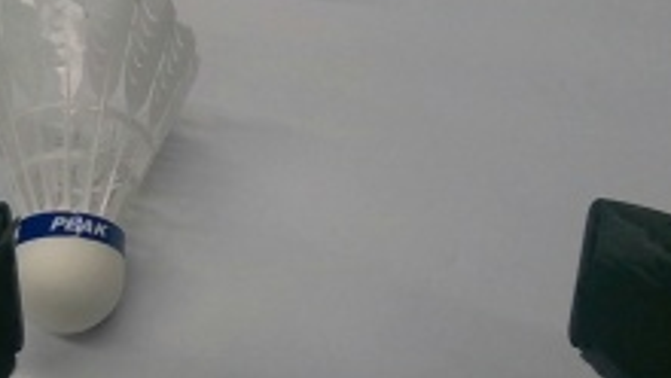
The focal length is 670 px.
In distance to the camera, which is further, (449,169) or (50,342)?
(449,169)

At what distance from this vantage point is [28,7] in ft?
0.478

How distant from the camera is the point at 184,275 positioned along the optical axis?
0.162m

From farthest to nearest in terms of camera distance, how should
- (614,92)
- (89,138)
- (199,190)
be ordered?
(614,92)
(199,190)
(89,138)

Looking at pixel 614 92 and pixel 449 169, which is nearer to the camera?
pixel 449 169

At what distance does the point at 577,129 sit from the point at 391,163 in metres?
0.057

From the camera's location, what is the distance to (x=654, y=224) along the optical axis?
3.56 inches

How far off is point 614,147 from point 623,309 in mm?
122

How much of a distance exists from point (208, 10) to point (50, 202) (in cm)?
13.4

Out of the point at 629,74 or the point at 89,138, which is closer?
the point at 89,138

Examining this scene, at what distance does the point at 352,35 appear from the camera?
0.793 ft

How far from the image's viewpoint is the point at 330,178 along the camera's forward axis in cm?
18.9

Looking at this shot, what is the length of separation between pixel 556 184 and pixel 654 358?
0.108 m

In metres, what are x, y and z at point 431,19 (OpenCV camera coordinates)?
(0.034, -0.062, 0.249)

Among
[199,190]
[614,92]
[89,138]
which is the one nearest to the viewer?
[89,138]

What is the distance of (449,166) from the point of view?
0.637ft

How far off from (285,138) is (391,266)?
2.18 inches

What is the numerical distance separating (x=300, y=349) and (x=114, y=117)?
0.068 metres

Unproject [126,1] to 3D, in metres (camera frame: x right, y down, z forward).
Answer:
(-0.050, -0.045, 0.152)

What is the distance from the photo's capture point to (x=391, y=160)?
0.195 meters

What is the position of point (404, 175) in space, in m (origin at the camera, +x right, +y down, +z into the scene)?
(0.018, -0.004, 0.191)

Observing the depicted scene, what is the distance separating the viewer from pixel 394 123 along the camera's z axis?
207 mm

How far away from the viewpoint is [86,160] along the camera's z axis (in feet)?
0.475
